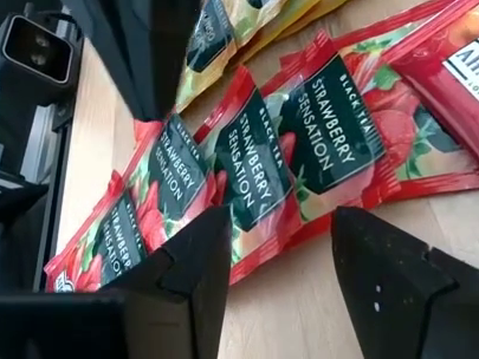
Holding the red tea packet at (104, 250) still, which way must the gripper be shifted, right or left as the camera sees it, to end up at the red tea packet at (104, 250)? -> Left
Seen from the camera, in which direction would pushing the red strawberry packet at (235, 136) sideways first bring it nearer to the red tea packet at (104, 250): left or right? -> Left
